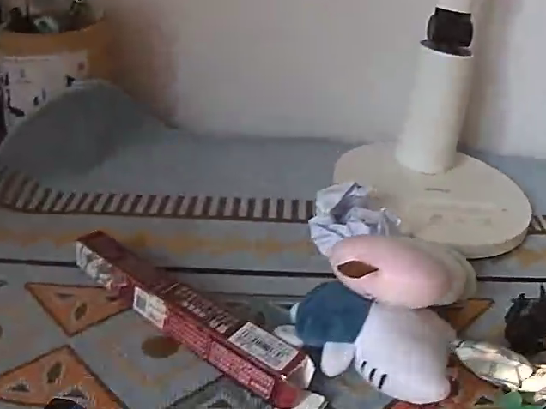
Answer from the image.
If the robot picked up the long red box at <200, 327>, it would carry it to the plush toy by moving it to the right in the frame.
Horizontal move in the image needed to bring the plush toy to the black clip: right.
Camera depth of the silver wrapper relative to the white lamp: closer.
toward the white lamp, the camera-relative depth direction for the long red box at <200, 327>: farther
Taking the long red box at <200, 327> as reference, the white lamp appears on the right side in the photo.
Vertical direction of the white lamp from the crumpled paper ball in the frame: up
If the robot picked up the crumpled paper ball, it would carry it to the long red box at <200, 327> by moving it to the left in the frame.
